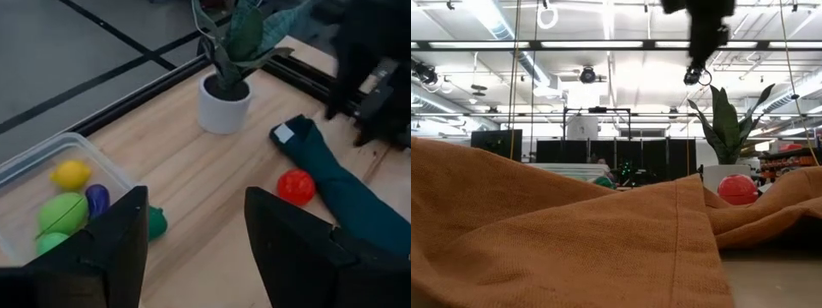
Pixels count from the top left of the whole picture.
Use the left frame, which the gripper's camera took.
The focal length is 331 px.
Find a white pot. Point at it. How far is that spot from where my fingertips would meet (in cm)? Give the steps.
Where the fingertips would meet: pixel (198, 204), depth ≈ 11.0 cm
White pot: pixel (225, 104), depth ≈ 55.8 cm
Forward = object depth - fingertip depth = 55.8 - 11.0 = 44.8 cm
Right of the fingertips ≈ 8.7 cm
Down from the fingertips ≈ -9.3 cm
Total distance = sqrt(forward^2 + right^2 + down^2) = sqrt(44.8^2 + 8.7^2 + (-9.3)^2) = 46.6 cm
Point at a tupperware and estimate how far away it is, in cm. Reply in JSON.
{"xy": [49, 210], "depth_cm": 42.9}
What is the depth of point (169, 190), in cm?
51.6
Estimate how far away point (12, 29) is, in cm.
247.2
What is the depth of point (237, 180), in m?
0.540
